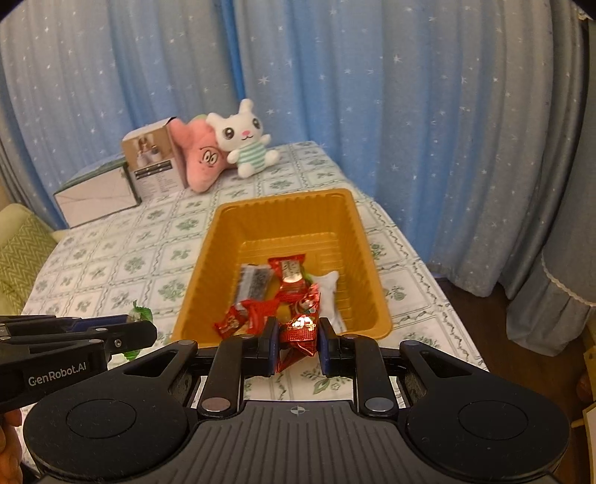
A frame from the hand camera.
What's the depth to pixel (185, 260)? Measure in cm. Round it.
From where the picture was taken, pixel (185, 260) is about 46 centimeters away.

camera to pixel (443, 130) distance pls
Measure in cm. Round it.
Pixel (443, 130) sits 79 centimeters from the camera.

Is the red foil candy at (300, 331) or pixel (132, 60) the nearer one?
Of the red foil candy at (300, 331) and pixel (132, 60), the one in front from the camera's view is the red foil candy at (300, 331).

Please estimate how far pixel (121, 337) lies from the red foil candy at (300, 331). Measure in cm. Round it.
Pixel (121, 337) and the red foil candy at (300, 331) are 10 centimeters apart.

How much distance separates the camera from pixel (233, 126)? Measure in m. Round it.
The camera sees pixel (233, 126) at a depth of 0.60 meters.

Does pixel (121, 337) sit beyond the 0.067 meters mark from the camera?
yes

